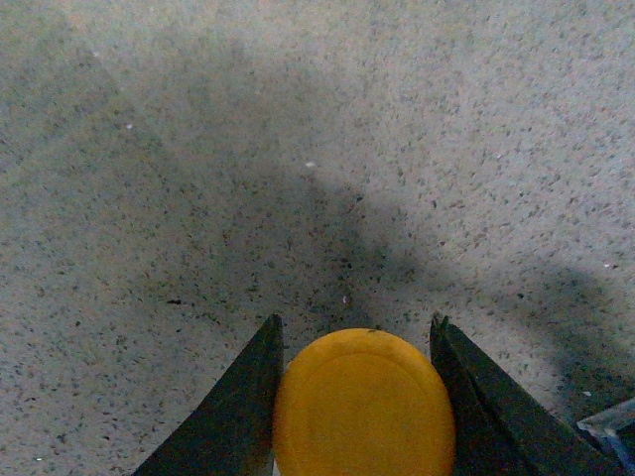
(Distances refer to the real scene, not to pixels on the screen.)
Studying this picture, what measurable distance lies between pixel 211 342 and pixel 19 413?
8.6 cm

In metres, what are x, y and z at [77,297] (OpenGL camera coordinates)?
(-0.112, -0.025, -0.183)

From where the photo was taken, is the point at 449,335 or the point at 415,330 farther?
the point at 415,330

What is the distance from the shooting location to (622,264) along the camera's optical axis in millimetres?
168

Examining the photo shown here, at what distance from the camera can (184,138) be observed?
21.2 centimetres

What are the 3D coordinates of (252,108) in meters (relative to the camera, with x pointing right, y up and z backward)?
(-0.035, 0.074, -0.216)

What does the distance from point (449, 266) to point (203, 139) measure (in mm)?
141

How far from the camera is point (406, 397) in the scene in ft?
0.261

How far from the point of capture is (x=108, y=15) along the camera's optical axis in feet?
0.838

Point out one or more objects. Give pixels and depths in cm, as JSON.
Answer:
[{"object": "speckled grey table", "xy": [249, 149], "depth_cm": 20.6}, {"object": "yellow button", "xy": [363, 405], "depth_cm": 8.0}]

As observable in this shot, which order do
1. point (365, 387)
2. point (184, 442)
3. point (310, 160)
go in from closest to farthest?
point (184, 442) → point (365, 387) → point (310, 160)

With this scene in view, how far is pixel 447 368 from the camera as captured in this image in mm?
86

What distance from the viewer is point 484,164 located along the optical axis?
0.191 metres

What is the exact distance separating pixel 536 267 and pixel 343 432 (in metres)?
0.132

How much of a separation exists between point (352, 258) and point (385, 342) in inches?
3.74

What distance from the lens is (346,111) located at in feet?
0.689

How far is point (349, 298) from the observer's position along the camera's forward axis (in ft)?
0.566

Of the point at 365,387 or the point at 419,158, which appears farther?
the point at 419,158
